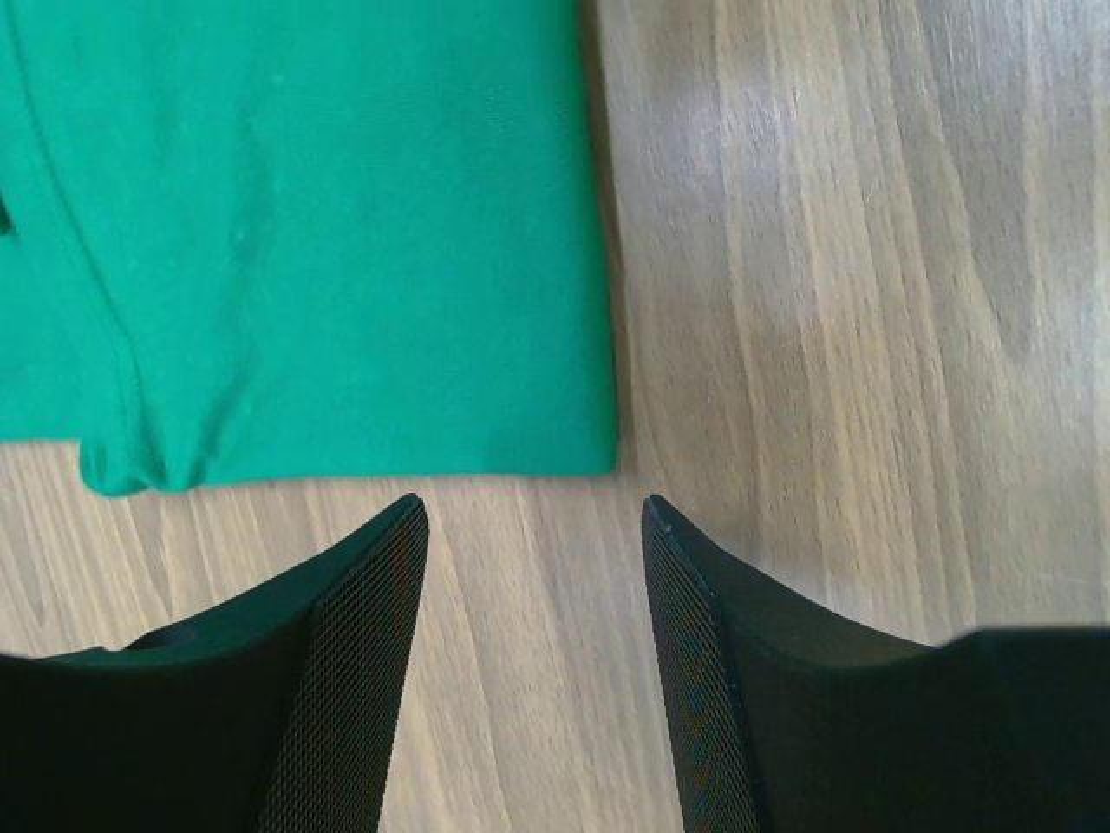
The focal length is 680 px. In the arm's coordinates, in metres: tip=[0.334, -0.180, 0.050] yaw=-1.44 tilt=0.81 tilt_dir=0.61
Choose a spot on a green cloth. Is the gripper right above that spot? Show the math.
Green cloth: at (302, 250)
Spot straight below the gripper: (588, 468)
Gap right in the image ~ -0.083 m
Gap up in the image ~ 0.057 m
Image right, in the arm's axes = (cos(yaw), sin(yaw)) = (cos(-1.44), sin(-1.44)) = (0.130, -0.991)
Image up, in the arm's axes = (-sin(yaw), cos(yaw)) = (0.991, 0.130)
Move = gap right * image right + gap up * image up = -0.083 * (0.130, -0.991) + 0.057 * (0.991, 0.130) = (0.046, 0.090) m
New position = tip + move = (0.334, -0.180) + (0.046, 0.090) = (0.380, -0.090) m
Distance to move = sqrt(0.046**2 + 0.090**2) = 0.101 m
Lined up (within 0.02 m)? 0.101 >= 0.02, so no
